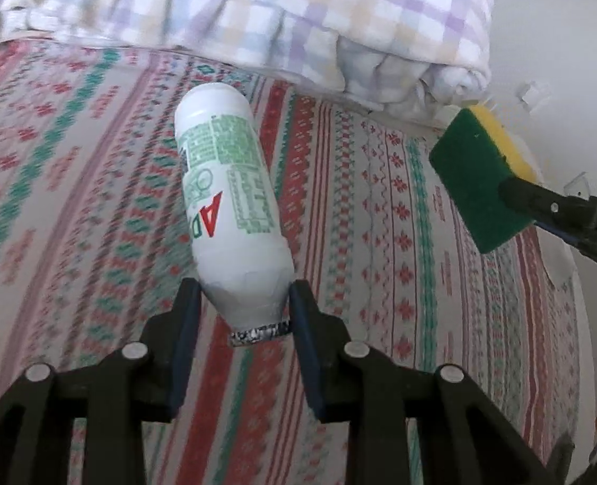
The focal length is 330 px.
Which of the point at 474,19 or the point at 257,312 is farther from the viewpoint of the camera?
the point at 474,19

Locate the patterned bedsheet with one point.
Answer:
[56,214]

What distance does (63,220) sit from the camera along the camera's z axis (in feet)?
0.543

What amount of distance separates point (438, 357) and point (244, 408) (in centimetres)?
14.9

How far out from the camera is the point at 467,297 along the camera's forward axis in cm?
26.1

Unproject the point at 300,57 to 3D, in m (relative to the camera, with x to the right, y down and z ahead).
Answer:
(0.006, -0.146, 0.231)

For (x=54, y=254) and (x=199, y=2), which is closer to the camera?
(x=54, y=254)

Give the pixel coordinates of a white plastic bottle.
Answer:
[229,193]

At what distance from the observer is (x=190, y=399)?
0.516ft

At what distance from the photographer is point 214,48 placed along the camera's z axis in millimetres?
209

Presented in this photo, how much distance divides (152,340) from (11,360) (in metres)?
0.131

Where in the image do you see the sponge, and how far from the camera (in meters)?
(478, 179), 0.189 meters

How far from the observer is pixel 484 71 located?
22.7cm

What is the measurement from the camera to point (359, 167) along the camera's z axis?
0.273 meters

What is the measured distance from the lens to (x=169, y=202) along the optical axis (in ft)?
0.654

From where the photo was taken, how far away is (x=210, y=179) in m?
0.118

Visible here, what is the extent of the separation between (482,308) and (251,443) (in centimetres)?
22.4

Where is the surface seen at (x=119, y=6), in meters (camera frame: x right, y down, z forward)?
(-0.138, -0.190, 0.182)

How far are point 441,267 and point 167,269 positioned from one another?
0.216 m
